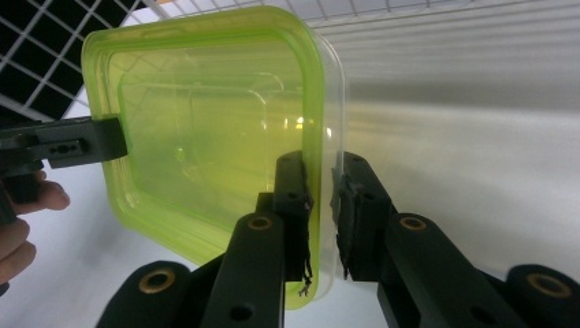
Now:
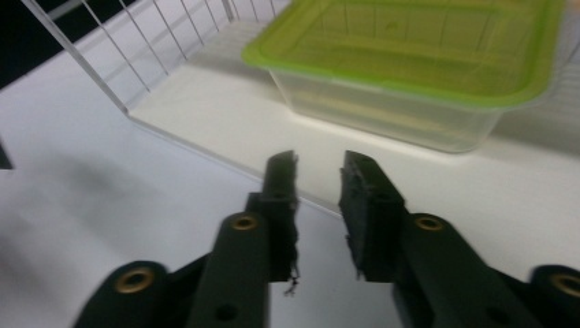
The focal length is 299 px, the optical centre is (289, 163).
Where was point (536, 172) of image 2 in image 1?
[436, 131]
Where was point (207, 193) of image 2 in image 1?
hidden
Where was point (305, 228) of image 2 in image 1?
hidden
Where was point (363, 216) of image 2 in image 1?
on the gripper
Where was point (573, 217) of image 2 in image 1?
[462, 170]
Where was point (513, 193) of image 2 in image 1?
[414, 157]
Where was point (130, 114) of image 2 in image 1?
hidden
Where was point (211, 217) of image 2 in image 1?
hidden
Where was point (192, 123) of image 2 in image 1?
hidden
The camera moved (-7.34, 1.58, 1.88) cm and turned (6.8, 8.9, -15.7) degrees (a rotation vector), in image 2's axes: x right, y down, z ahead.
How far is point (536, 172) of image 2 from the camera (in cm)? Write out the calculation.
Match in image 1: (436, 131)
Lens distortion: small
With the camera's turn undone = (436, 131) rotated by (-6.8, -8.9, 15.7) degrees = (381, 200)
Shift in x = 381 − 536 = -155 px
Pixels from centre = 381 − 289 = 92 px
Depth = (focal length × move right − pixels from centre × move ahead) ÷ shift = (299 × (-7.34) − 92 × 1.88) ÷ (-155) = (-2194.66 − 172.96) ÷ (-155) = -2367.62 ÷ (-155) = 15.3 cm
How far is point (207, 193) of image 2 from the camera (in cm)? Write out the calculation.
Match in image 1: hidden, so can't triangulate
Estimated depth ≈ 20.3 cm
